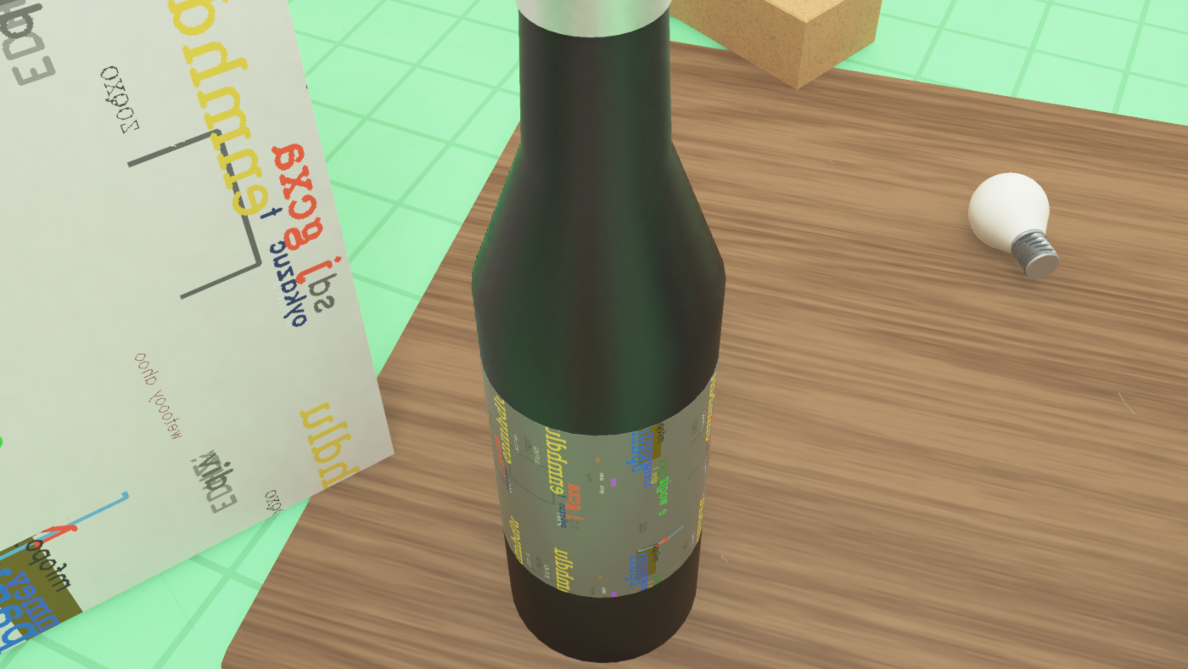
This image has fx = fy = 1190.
<question>Does the gap between the lens and the spot at <277, 430> exceed 20 centimetres? (yes/no)</question>
<answer>Yes</answer>
<question>Does the gap between the lens and the bulb at <1015, 222> exceed 30 centimetres? (yes/no)</question>
<answer>Yes</answer>
<question>Does the gap between the lens and the spot at <326, 361> exceed 68 centimetres? (yes/no)</question>
<answer>No</answer>
<question>Does the gap between the lens and the spot at <298, 258> exceed 20 centimetres? (yes/no)</question>
<answer>Yes</answer>
<question>Does the gap between the lens and the spot at <598, 45> exceed 30 centimetres? (yes/no)</question>
<answer>No</answer>
<question>Does the gap between the lens and the spot at <326, 537> exceed 70 centimetres? (yes/no)</question>
<answer>No</answer>
<question>How far is the spot at <534, 101> from where the picture was taken? No need to be exact. Don't use digits.</question>
<answer>Twenty-three centimetres</answer>
